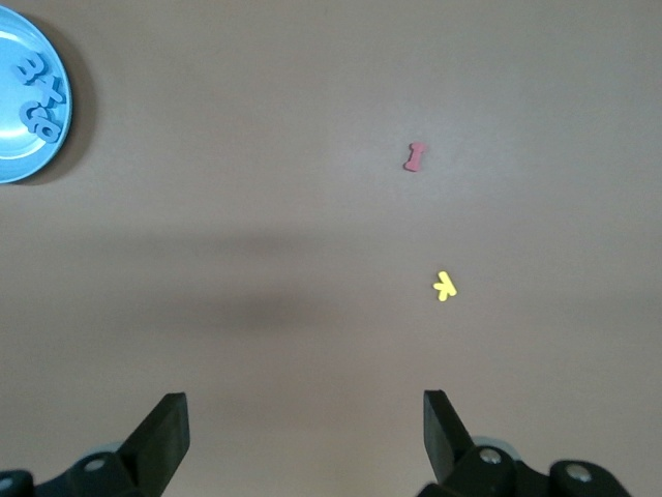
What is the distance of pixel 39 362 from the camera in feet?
1.71

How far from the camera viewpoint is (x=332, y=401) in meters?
0.52

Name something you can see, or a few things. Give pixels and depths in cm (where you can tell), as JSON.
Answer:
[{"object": "blue plate", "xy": [13, 155]}, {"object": "yellow letter", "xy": [444, 285], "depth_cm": 48.7}, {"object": "red letter", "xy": [415, 155], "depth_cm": 46.7}]

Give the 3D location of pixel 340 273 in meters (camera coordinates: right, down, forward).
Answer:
(0.009, 0.029, 0.493)

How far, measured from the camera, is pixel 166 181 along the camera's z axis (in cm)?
48.2

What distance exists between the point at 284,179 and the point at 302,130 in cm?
6.0

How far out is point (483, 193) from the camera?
0.47m

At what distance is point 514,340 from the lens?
501 mm

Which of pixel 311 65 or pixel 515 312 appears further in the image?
pixel 515 312

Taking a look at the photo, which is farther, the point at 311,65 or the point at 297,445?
the point at 297,445

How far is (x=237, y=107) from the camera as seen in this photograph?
0.47m

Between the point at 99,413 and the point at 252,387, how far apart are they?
0.21 m

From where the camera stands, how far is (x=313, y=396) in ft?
1.70

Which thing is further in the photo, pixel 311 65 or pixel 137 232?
pixel 137 232

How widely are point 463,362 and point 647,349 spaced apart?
229mm

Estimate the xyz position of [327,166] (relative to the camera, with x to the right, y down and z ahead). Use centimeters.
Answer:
(-0.7, -9.9, 47.4)

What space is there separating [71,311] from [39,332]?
0.179 ft

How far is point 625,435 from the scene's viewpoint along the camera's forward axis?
517mm
